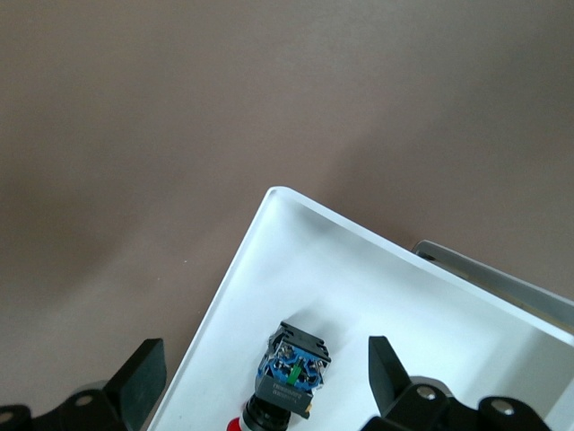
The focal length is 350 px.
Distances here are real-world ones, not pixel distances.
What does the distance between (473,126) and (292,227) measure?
256mm

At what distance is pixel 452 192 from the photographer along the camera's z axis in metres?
0.368

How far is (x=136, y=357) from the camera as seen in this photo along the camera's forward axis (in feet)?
0.424

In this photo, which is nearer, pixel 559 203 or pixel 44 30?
pixel 44 30

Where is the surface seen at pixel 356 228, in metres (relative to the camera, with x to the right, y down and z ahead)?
(0.034, 0.006, 0.174)

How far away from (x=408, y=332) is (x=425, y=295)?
31 mm

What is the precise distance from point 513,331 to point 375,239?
0.473ft

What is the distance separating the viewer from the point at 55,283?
36.3 centimetres

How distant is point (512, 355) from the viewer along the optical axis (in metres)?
0.236

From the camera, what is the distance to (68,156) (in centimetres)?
34.6

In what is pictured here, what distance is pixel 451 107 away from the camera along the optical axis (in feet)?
1.167

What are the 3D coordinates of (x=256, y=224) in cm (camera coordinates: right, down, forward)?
(-2.0, 0.4, 21.7)

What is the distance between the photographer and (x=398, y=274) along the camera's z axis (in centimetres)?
22.1

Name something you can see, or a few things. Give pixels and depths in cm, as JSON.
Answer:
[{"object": "button", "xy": [289, 373], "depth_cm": 20.7}]

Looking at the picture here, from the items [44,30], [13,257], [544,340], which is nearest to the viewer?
[544,340]

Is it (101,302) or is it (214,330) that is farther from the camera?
(101,302)

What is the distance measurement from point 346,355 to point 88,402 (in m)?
0.175

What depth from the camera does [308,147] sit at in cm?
35.5
